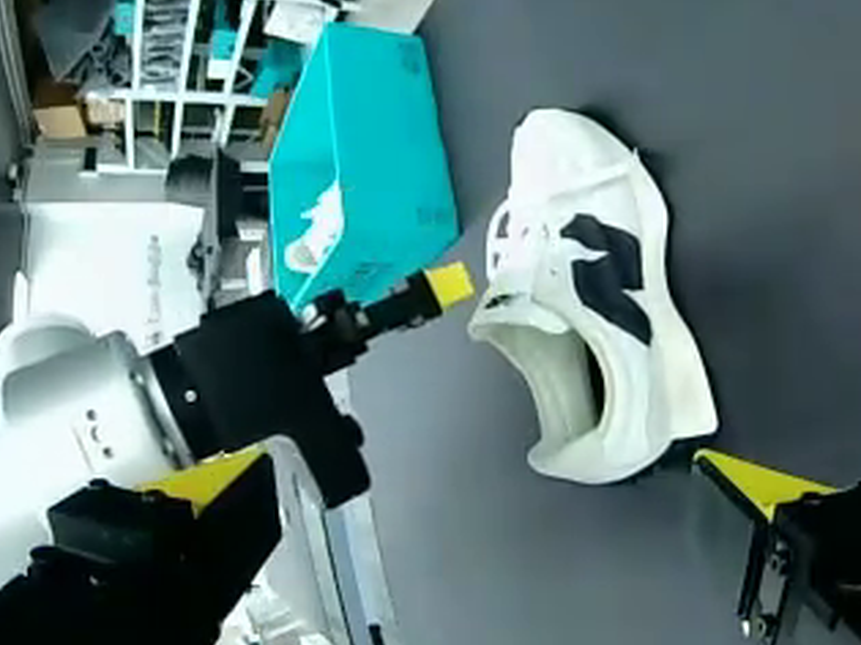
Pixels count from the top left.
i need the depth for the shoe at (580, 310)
14.0 inches
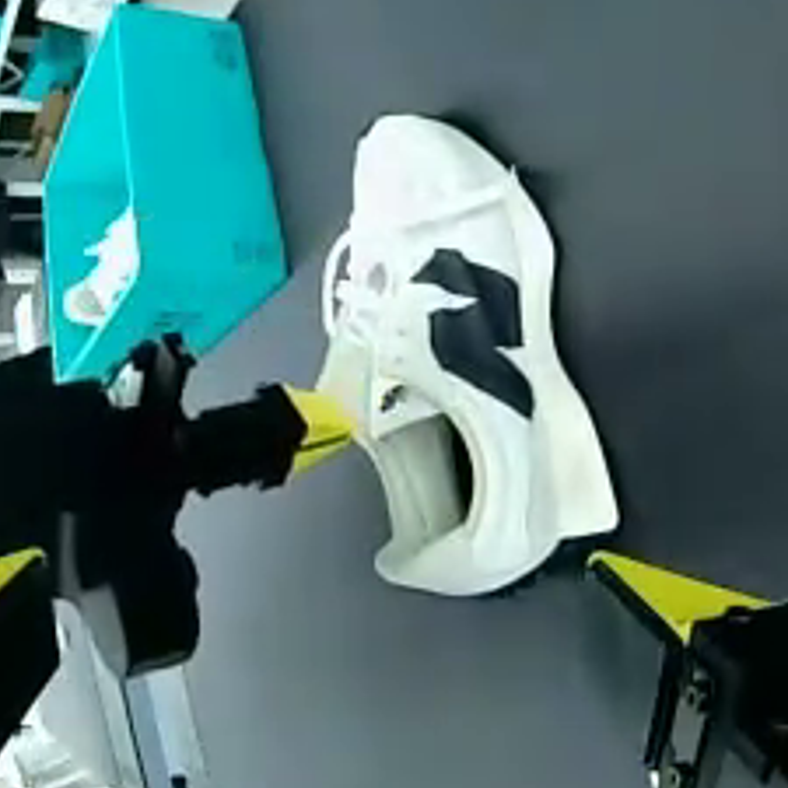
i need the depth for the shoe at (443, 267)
15.2 inches
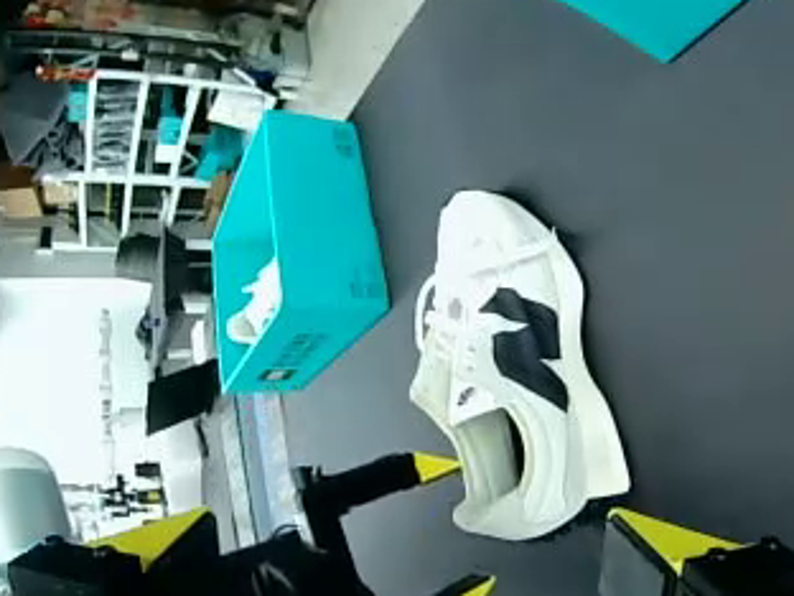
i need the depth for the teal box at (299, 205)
25.2 inches
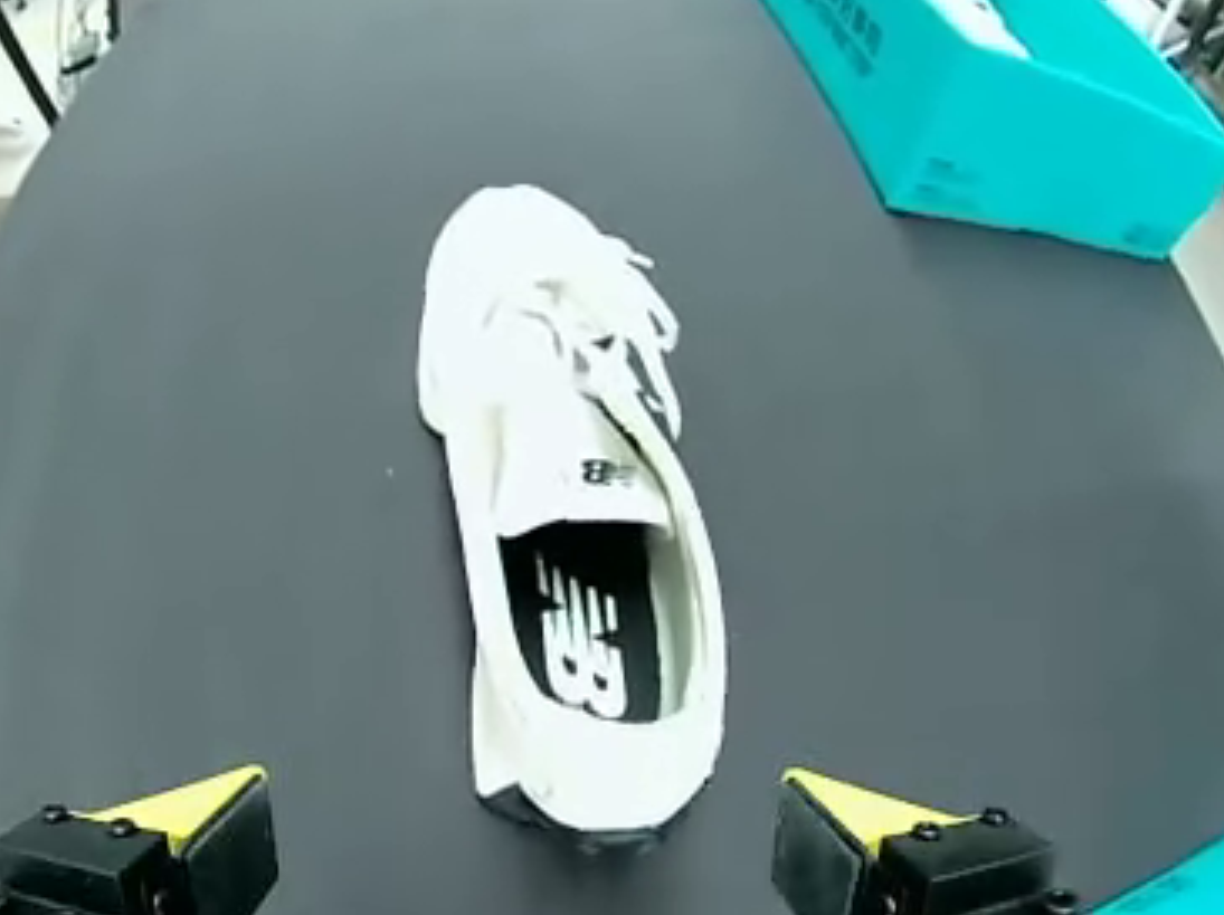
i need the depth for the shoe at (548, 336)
9.7 inches
